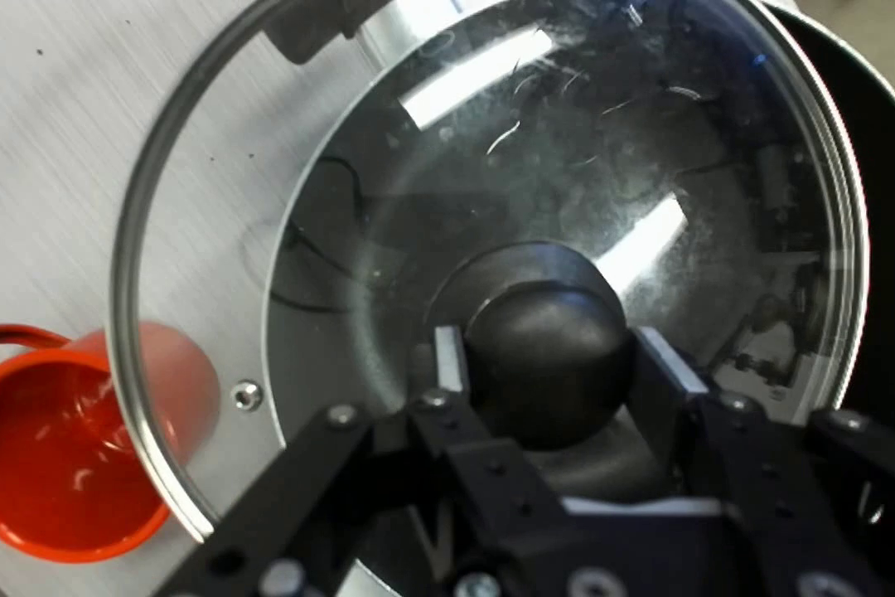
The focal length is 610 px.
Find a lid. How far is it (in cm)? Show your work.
Pixel: (616, 129)
Opposite edges: (111, 292), (847, 148)
Span in pixels = sqrt((847 - 111)**2 + (292 - 148)**2) = 750 px
Physical span ~ 24.5 cm
Distance from the camera = focal length * physical span / span in pixels = 610 * 24.5 / 750 = 19.9 cm
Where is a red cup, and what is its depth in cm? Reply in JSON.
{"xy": [55, 487], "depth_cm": 28.9}
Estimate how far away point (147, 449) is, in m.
0.20
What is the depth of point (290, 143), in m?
0.31
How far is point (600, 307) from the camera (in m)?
0.16
